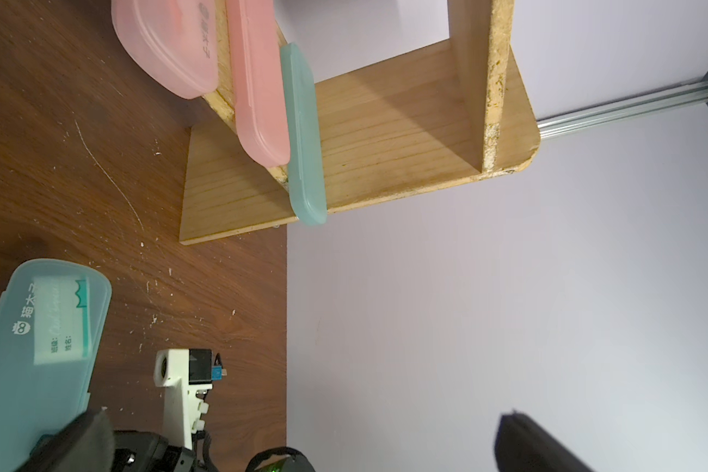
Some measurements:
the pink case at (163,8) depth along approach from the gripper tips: 17.4 centimeters.
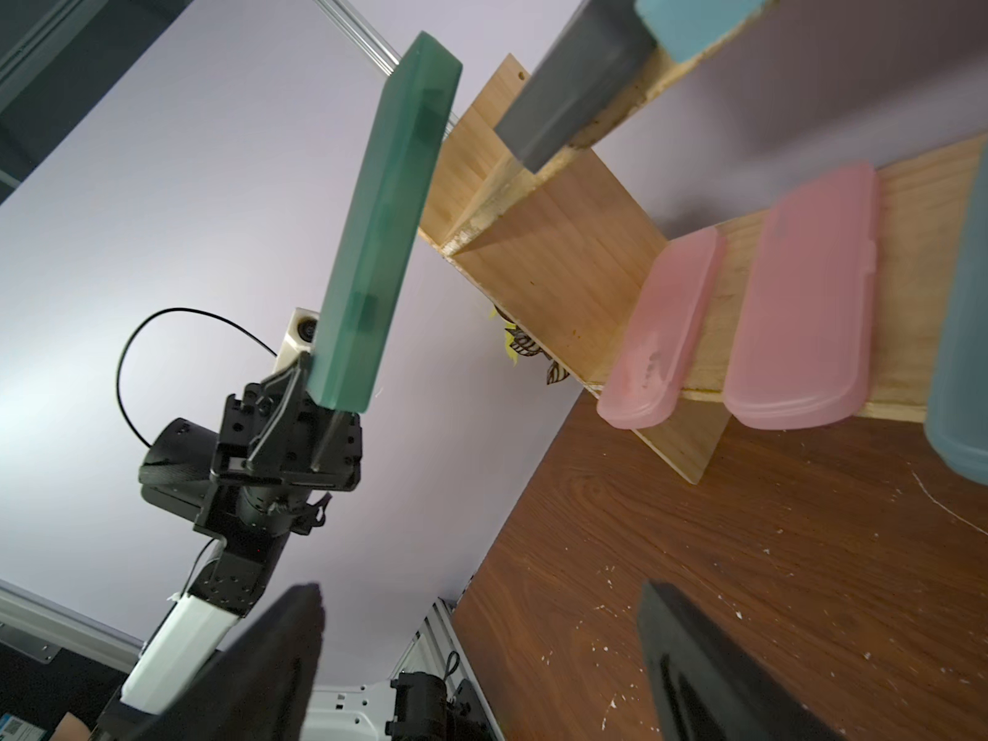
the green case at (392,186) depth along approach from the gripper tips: 16.8 centimeters.
